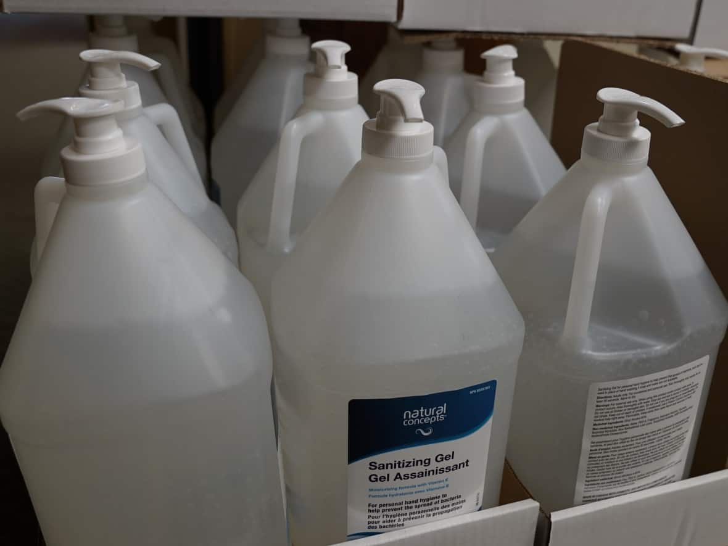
What's the physical length of the bottle neck at pixel [108, 189]? (in centimetres) Number only. -> 4.5
Need depth of the white bottle cap at pixel [93, 142] from the camera. (in centimetres) Number only. -> 58.4
Do you think the bottle neck at pixel [108, 189] or the bottle handle at pixel [587, 266] is closer to the camera? -> bottle neck
Please work out how wide the product label at pixel [417, 458] is. (in centimetres) Number only. -> 9.4
Wider than 2 centimeters? I mean the white bottle cap at pixel [93, 142]. Answer yes or no. -> Yes.
What's the z-distance of the product label at pixel [417, 458] from the camera? (in centimetres) Number only. -> 66.7
Could you tell me how far apart the bottle handle at pixel [587, 266] and the bottle neck at pixel [108, 189] really are? (in centimetres) Number only. -> 30.3
